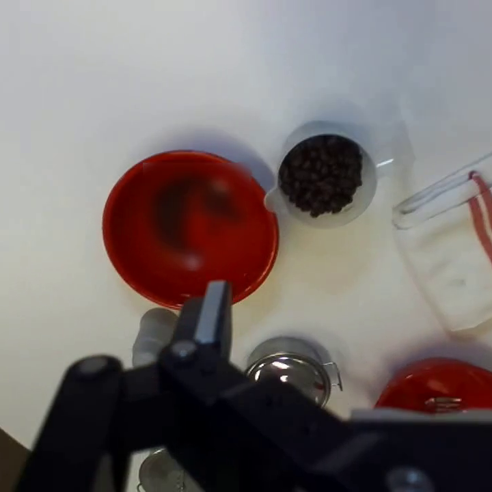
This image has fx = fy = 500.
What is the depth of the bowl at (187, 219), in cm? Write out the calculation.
Actual span ≈ 16.7 cm
Opposite edges: (103, 237), (275, 219)
Span in pixels = √((275 - 103)² + (237 - 219)²) = 173 px
Distance = focal length · actual span / span in pixels = 500 · 16.7 / 173 = 48.3 cm
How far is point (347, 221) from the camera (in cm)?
50.7
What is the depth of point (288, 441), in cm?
8.3
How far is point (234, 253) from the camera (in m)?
0.535
